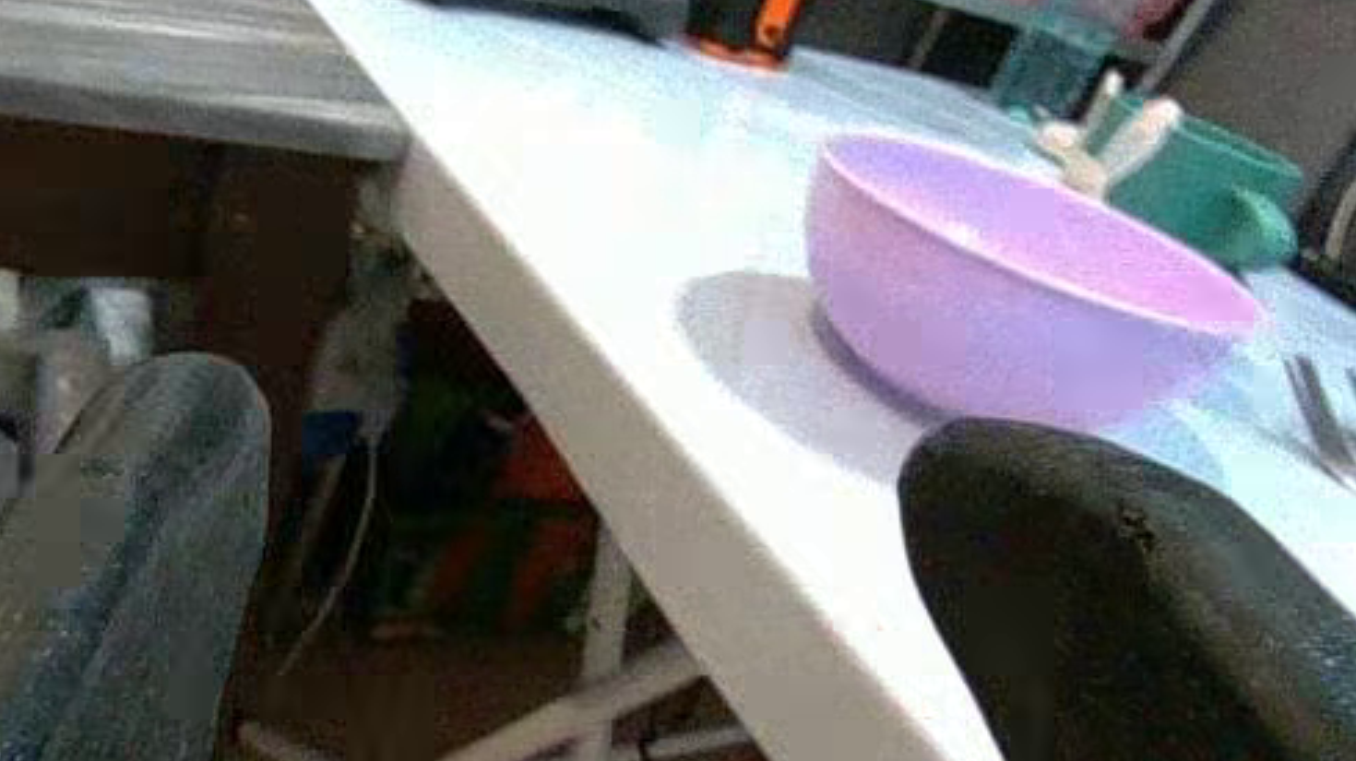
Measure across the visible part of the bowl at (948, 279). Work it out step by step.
Real span ≈ 12.2 cm
Edge pixels: (806, 230), (1212, 370)
Span in the image = √((1212 − 806)² + (370 − 230)²) = 429 px
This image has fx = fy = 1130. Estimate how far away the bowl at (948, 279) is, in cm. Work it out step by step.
Distance = focal length × real span ÷ span in the image = 1130 × 12.2 ÷ 429 = 32.1 cm
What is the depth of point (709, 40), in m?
0.782
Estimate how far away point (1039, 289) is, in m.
0.301
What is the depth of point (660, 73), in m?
0.683
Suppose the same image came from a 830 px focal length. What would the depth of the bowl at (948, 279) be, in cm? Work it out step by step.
Distance = focal length × real span ÷ span in the image = 830 × 12.2 ÷ 429 = 23.6 cm
